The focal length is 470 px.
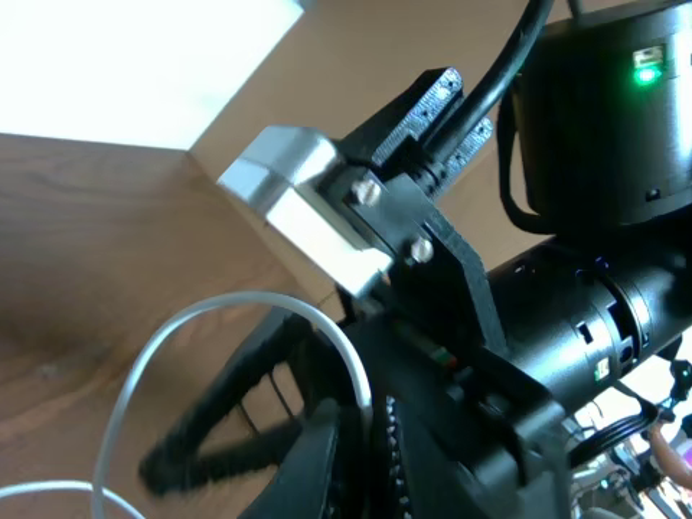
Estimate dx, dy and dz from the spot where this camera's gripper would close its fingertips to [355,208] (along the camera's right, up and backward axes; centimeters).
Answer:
(-0.1, 4.5, -1.0)

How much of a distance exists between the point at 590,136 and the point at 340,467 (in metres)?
0.119

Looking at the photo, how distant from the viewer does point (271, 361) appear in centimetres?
17.7

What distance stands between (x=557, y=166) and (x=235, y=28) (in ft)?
2.423

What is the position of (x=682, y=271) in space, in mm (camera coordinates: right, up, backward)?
(119, -4, -159)

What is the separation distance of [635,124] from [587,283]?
52 millimetres

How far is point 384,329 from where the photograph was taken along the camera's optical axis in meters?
0.146

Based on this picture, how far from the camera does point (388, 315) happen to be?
152mm

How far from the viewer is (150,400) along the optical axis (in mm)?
498

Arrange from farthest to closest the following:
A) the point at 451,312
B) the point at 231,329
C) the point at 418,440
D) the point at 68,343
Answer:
1. the point at 231,329
2. the point at 68,343
3. the point at 451,312
4. the point at 418,440

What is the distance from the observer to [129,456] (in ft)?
1.442

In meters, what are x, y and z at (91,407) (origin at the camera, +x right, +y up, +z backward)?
(-0.237, -0.138, -0.444)

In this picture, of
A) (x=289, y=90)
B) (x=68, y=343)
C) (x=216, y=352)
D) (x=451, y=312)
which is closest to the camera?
(x=451, y=312)

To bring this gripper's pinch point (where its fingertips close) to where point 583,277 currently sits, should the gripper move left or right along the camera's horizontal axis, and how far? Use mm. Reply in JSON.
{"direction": "right", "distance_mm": 77}

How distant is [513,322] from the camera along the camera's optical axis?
0.474 feet

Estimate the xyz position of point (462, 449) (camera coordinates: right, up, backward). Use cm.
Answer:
(2.7, -4.5, -10.9)

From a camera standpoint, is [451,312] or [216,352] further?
[216,352]

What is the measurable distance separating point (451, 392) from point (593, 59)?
99 millimetres

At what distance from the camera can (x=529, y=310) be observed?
0.481 feet

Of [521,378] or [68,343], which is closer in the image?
[521,378]

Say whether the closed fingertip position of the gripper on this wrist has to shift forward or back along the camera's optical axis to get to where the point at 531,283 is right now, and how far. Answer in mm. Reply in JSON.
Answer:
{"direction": "forward", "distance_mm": 59}

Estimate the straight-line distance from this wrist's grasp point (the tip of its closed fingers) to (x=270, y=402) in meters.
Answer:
0.576

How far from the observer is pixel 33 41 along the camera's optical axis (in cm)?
52.9

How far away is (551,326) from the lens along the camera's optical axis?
14.4 centimetres

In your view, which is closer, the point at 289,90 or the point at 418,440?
the point at 418,440

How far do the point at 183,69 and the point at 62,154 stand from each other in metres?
0.223

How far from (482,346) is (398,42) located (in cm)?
77.8
